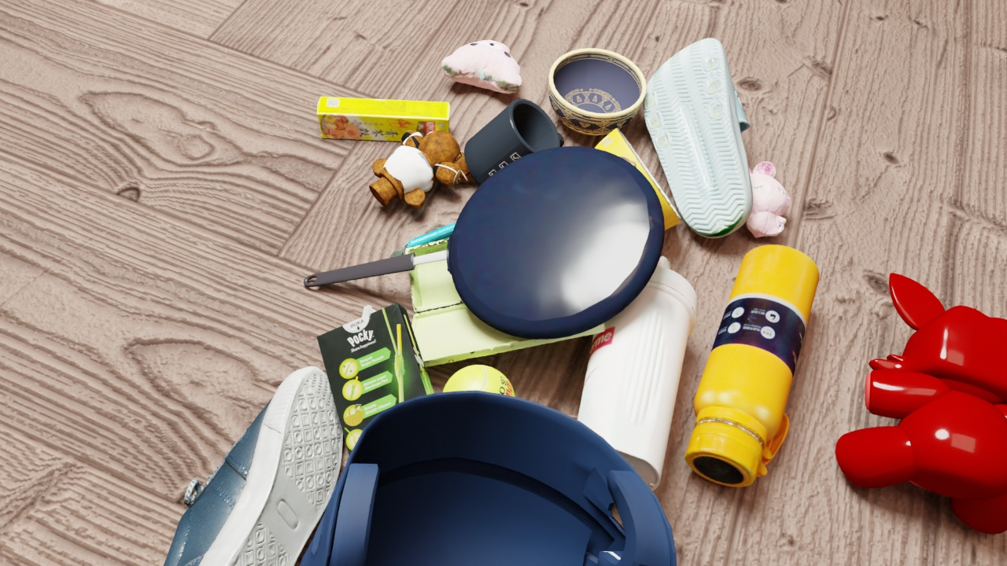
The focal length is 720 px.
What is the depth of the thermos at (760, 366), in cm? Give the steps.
Opposite edges: (775, 244), (725, 486)
Physical size parallel to the image plane ≈ 22.9 cm
Apparent size = √((775 − 725)² + (486 − 244)²) = 247 px
Depth = focal length × physical size / apparent size = 720 × 22.9 / 247 = 66.8 cm
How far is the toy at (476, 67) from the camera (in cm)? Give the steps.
Opposite edges: (441, 61), (521, 81)
Physical size parallel to the image plane ≈ 10.2 cm
Apparent size = √((521 − 441)² + (81 − 61)²) = 82 px
Depth = focal length × physical size / apparent size = 720 × 10.2 / 82 = 89.6 cm
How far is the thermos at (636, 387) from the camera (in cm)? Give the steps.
Opposite edges: (663, 255), (620, 453)
Physical size parallel to the image plane ≈ 17.7 cm
Apparent size = √((663 − 620)² + (453 − 255)²) = 203 px
Depth = focal length × physical size / apparent size = 720 × 17.7 / 203 = 62.8 cm
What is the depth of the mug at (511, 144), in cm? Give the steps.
Opposite edges: (464, 157), (550, 117)
Physical size parallel to the image plane ≈ 10.3 cm
Apparent size = √((550 − 464)² + (157 − 117)²) = 95 px
Depth = focal length × physical size / apparent size = 720 × 10.3 / 95 = 78.1 cm
